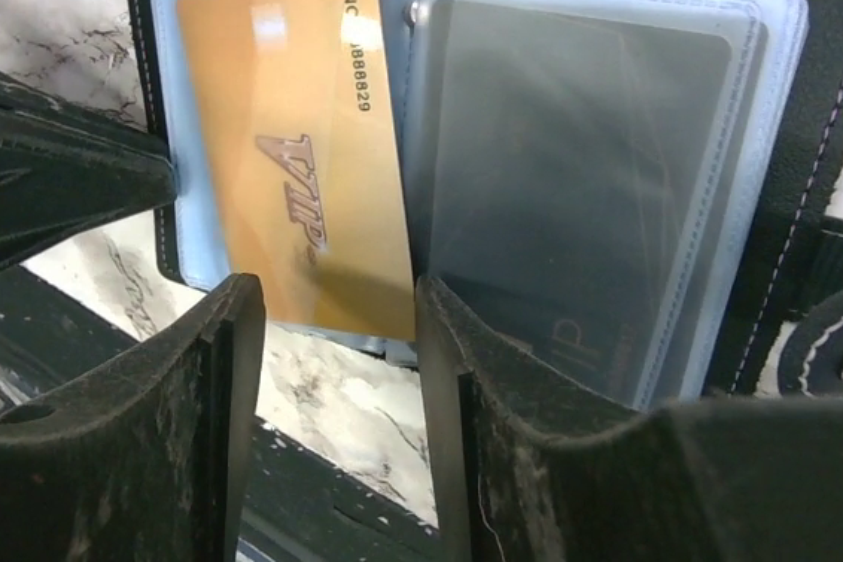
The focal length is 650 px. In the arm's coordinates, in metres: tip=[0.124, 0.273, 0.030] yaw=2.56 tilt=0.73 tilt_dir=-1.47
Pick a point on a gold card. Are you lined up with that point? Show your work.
Gold card: at (283, 33)
Spot straight below the gripper: (355, 276)
Error right in the picture ≈ -0.016 m
Error up in the picture ≈ 0.057 m
Picture right, in the arm's axes = (cos(yaw), sin(yaw)) = (cos(2.56), sin(2.56)) = (-0.836, 0.549)
Picture up, in the arm's axes = (-sin(yaw), cos(yaw)) = (-0.549, -0.836)
Move = error right × picture right + error up × picture up = -0.016 × (-0.836, 0.549) + 0.057 × (-0.549, -0.836) = (-0.018, -0.056) m
Goal = tip + move = (0.124, 0.273) + (-0.018, -0.056) = (0.106, 0.217) m
Distance to move = √((-0.018)² + (-0.056)²) = 0.059 m
Lined up (within 0.02 m)? 0.059 ≥ 0.02, so no
